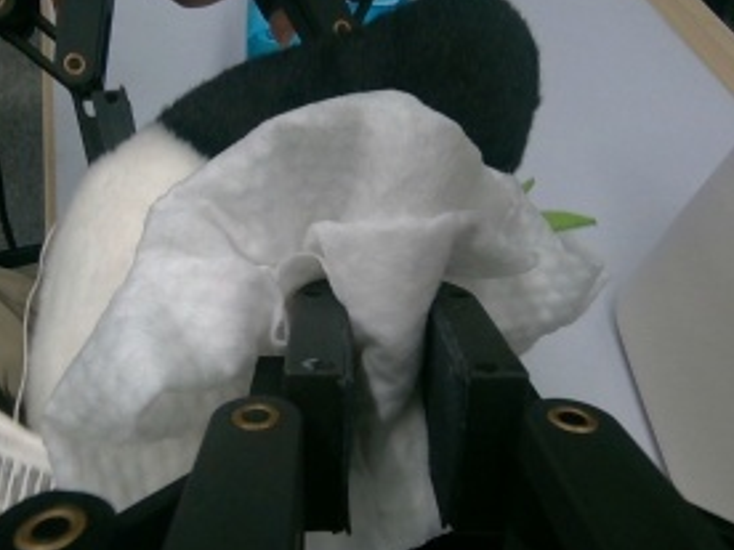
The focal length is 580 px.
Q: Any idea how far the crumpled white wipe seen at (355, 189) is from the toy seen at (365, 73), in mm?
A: Around 54 millimetres, point to point.
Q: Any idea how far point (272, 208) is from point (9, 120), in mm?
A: Around 1513 millimetres, point to point.
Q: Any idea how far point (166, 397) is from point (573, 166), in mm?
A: Around 382 millimetres, point to point.
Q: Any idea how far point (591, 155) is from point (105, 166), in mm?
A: Around 367 millimetres, point to point.
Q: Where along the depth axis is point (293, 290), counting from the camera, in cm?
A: I'd estimate 10 centimetres.
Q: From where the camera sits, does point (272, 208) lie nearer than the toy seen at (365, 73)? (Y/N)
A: Y.
